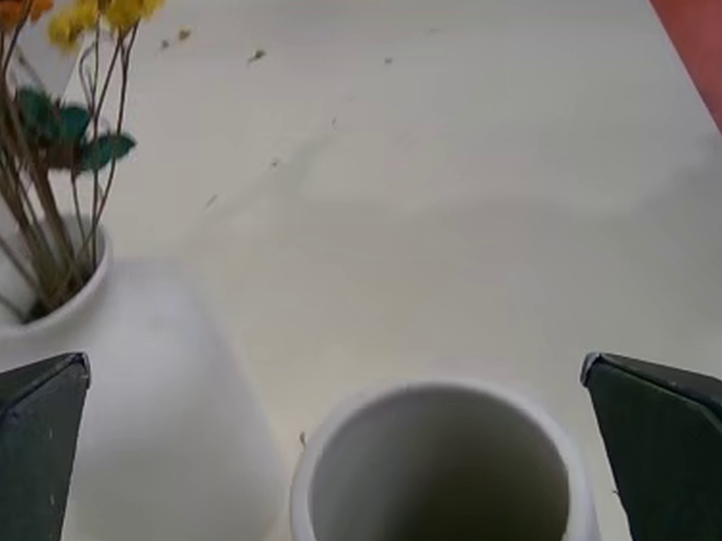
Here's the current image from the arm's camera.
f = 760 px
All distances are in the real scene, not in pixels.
need distance the point at (144, 434) to the point at (294, 526)
Tell me briefly.
My estimate is 8.5 centimeters.
At what distance from the camera does the point at (4, 513) appear? Tell me briefly.
Around 6.8 centimeters.
How far into the scene is the point at (494, 409), counting from the camera? Tell me briefly.
It's roughly 16.2 centimeters from the lens.
What's the range from the camera to the point at (144, 434)? Tell me briefly.
That's 21.5 centimeters.
